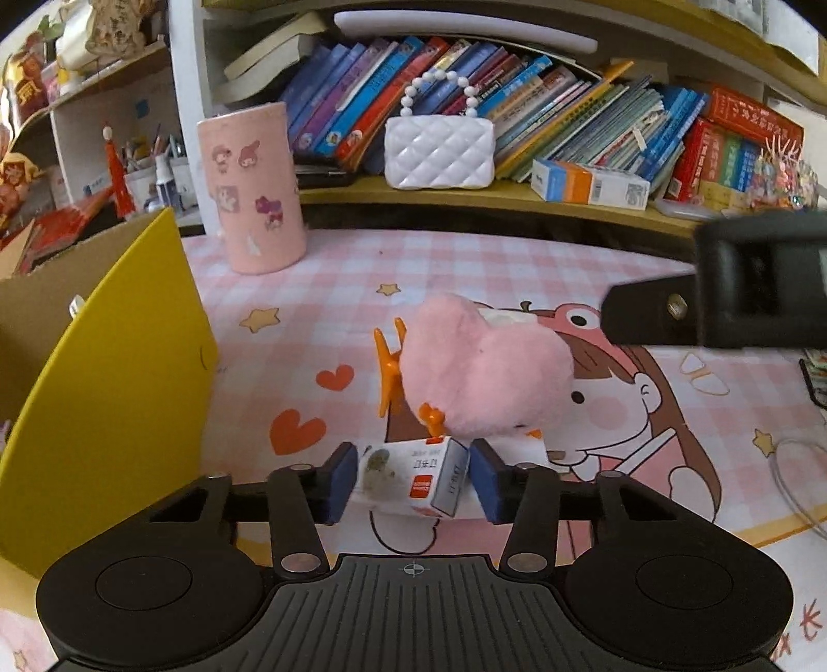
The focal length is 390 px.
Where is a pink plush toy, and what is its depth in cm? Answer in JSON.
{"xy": [472, 379], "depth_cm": 14.9}
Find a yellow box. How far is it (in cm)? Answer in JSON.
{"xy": [104, 395], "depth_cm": 10.9}
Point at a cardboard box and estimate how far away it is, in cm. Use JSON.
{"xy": [406, 477], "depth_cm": 14.7}
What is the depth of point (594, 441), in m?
0.200
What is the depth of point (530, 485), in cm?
8.9
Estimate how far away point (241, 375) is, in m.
0.244
